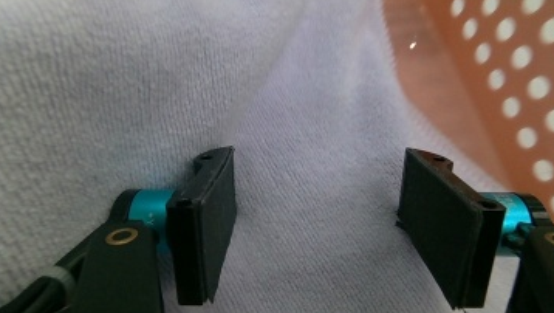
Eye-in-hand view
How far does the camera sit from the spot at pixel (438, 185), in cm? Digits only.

8.4

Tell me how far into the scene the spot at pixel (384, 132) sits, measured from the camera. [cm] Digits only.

14.7

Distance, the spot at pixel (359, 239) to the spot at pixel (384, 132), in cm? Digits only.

5.4

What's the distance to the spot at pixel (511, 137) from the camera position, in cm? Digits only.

15.1

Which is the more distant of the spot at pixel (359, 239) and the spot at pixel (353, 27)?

spot at pixel (353, 27)

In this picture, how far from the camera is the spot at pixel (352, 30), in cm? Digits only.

16.2

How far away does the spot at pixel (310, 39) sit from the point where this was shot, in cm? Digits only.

15.5

